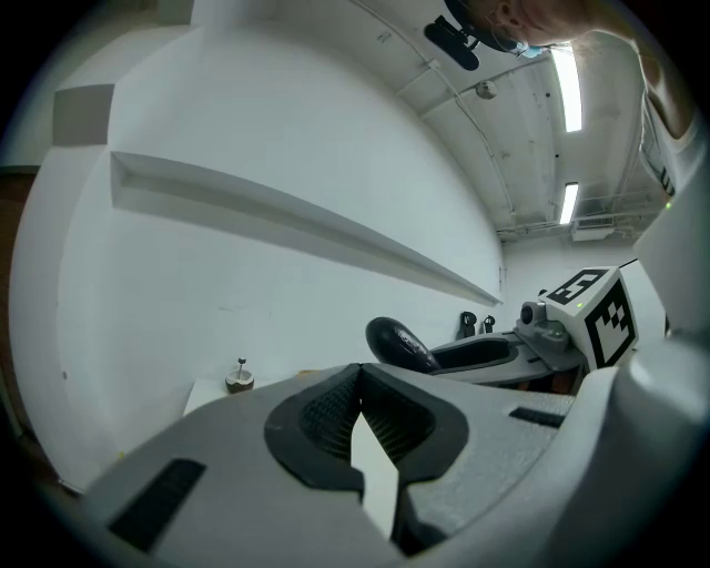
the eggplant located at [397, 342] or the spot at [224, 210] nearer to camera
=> Going with the eggplant located at [397, 342].
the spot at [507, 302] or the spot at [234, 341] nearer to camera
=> Going with the spot at [234, 341].
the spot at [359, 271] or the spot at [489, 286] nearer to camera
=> Going with the spot at [359, 271].
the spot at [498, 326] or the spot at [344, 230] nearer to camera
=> Going with the spot at [344, 230].
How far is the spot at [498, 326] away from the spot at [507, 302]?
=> It comes to 730 mm.
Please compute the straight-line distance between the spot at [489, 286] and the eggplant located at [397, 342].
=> I get 3052 mm.
